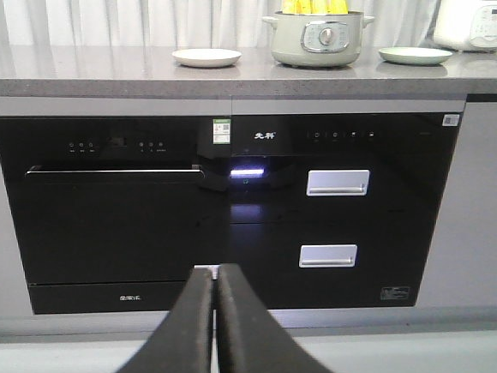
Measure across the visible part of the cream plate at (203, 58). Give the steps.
Physical size ≈ 17.2 cm
Edges: (175, 58), (237, 58)
Size in the image = 237 - 175 = 62 px
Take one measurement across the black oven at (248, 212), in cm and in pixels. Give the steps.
Physical size ≈ 116.8 cm
Edges: (12, 214), (437, 211)
Size in the image = sqrt((437 - 12)^2 + (214 - 211)^2) = 425 px
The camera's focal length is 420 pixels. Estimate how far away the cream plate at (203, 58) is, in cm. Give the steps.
Distance from the camera = focal length * physical size / size in the image = 420 * 17.2 / 62 = 116.5 cm
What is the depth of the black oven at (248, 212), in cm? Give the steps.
Distance from the camera = focal length * physical size / size in the image = 420 * 116.8 / 425 = 115.4 cm
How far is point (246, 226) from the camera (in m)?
1.195
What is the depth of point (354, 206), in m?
1.191
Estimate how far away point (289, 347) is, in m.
0.082
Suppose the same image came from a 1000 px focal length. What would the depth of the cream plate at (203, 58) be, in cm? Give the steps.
Distance from the camera = focal length * physical size / size in the image = 1000 * 17.2 / 62 = 277.4 cm
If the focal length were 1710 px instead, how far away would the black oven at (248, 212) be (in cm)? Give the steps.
Distance from the camera = focal length * physical size / size in the image = 1710 * 116.8 / 425 = 469.9 cm
